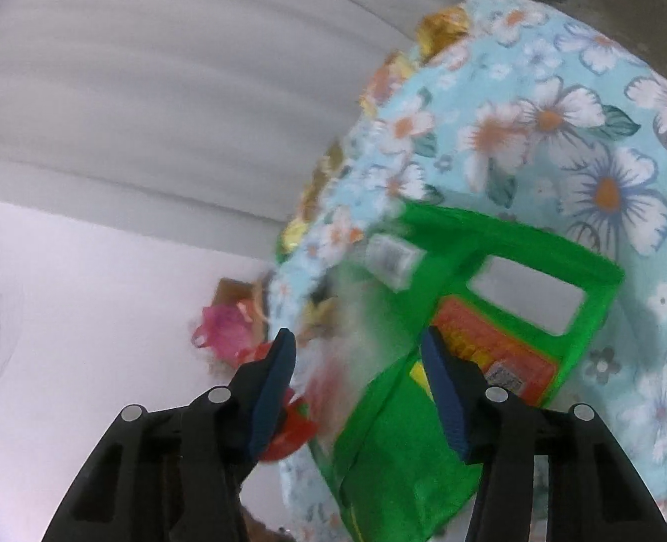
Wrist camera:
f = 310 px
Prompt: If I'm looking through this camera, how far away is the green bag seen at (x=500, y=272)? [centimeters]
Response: 12.1 centimeters.

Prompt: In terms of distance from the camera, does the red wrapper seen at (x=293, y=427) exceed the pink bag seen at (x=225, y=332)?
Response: No.

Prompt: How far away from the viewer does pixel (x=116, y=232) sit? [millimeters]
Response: 899 millimeters.

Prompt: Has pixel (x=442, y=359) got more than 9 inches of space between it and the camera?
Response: No.

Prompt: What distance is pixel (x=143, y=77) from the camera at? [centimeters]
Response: 68.3 centimeters.

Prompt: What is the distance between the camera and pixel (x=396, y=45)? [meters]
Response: 0.741 meters.

